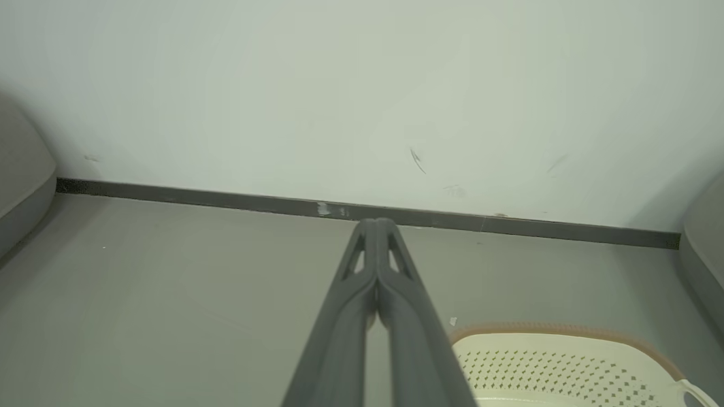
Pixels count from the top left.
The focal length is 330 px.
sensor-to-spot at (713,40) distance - 39.7 centimetres
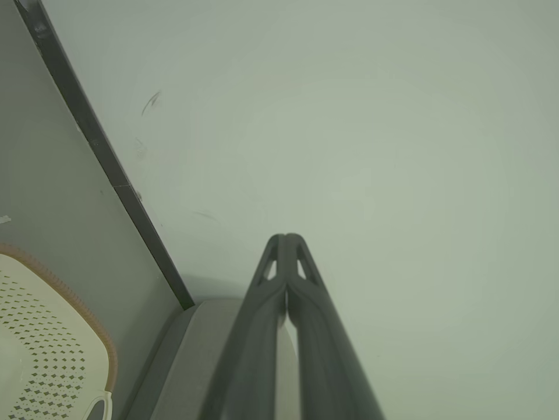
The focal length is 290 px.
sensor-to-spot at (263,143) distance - 53.3 centimetres
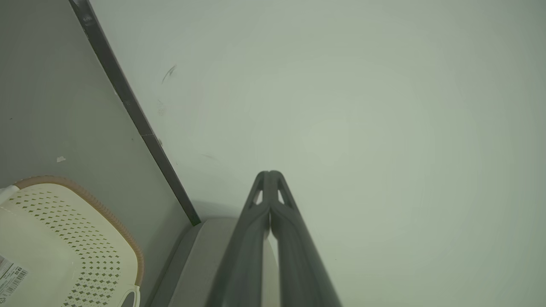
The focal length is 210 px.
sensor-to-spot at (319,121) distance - 54.1 centimetres
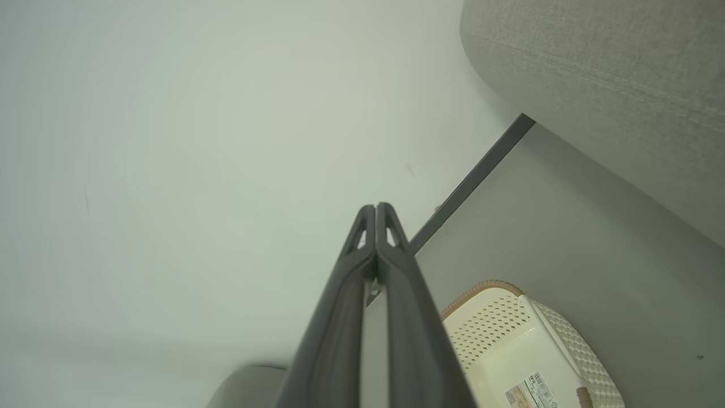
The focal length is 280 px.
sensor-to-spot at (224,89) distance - 48.2 centimetres
